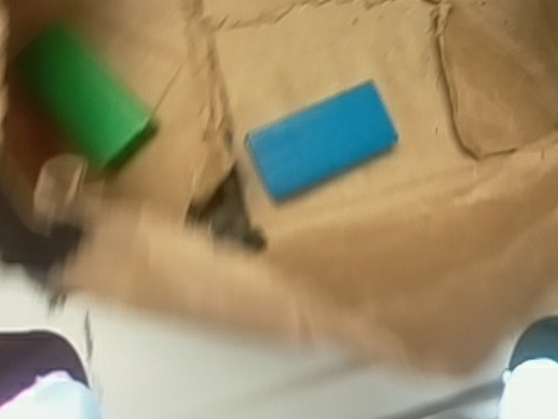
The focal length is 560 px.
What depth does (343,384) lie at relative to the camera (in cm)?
25.6

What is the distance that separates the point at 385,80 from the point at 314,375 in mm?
139

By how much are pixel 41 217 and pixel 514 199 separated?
193 millimetres

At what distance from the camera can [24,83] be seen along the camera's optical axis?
237 mm

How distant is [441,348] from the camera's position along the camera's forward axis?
0.13m

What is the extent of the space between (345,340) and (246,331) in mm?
23

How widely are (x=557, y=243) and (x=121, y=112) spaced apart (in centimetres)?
17.3

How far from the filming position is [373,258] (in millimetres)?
232

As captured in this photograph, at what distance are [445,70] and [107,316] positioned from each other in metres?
0.19

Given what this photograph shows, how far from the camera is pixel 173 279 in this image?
134 mm

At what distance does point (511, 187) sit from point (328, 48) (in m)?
0.10

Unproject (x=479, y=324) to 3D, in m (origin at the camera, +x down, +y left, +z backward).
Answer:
(0.029, -0.051, -0.142)

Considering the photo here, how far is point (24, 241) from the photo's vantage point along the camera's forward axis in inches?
5.27

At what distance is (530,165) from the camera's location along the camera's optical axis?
24.6cm

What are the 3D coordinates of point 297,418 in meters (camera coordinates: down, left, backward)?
(0.094, -0.008, -0.256)

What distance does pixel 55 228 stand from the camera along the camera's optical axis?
0.429ft

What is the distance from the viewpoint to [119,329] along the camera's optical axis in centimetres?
25.4

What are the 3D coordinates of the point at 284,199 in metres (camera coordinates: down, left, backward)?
(-0.004, -0.002, -0.252)
